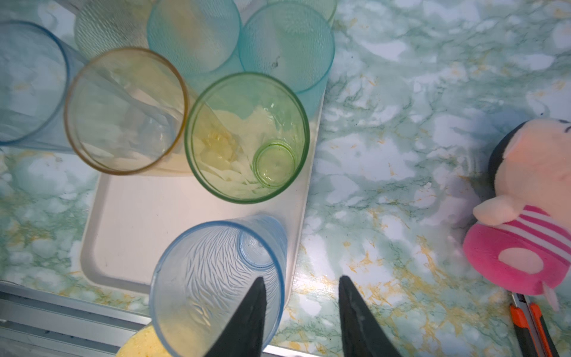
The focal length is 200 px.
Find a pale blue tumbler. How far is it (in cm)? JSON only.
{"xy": [302, 37], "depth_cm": 16.5}
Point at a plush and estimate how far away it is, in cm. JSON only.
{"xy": [516, 246], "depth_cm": 20.0}
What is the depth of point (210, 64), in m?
0.164
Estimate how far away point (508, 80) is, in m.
0.286
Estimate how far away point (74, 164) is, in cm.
27.2
